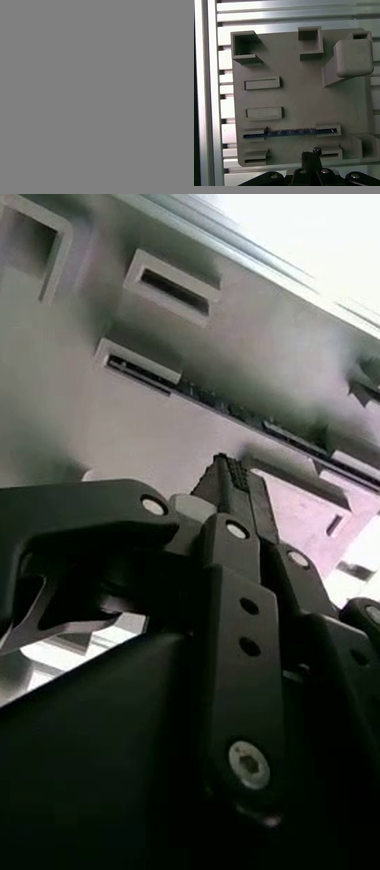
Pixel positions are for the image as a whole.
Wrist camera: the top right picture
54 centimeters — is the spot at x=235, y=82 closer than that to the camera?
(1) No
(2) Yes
2
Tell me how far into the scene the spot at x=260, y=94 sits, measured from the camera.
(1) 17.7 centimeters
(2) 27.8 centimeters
2
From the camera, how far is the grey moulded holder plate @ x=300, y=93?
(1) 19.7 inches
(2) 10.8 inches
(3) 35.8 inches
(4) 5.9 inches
2
